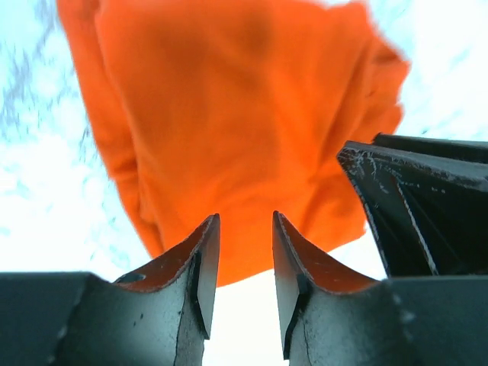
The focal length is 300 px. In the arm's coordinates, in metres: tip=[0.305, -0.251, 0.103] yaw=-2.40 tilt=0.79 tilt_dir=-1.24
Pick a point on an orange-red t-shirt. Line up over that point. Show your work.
Orange-red t-shirt: at (224, 104)
Going straight down, the gripper lands at: (213, 197)
Gap right in the image ≈ 0.009 m
Gap up in the image ≈ 0.061 m
Image right, in the arm's axes = (cos(yaw), sin(yaw)) = (cos(-2.40), sin(-2.40)) = (-0.737, -0.675)
Image up, in the arm's axes = (-sin(yaw), cos(yaw)) = (0.675, -0.737)
Move = gap right · image right + gap up · image up = 0.009 · (-0.737, -0.675) + 0.061 · (0.675, -0.737) = (0.035, -0.051) m
New position = tip + move = (0.305, -0.251) + (0.035, -0.051) = (0.340, -0.302) m
Distance to move = √(0.035² + (-0.051)²) = 0.062 m
Lined up to begin with (within 0.02 m)? 0.062 ≥ 0.02, so no
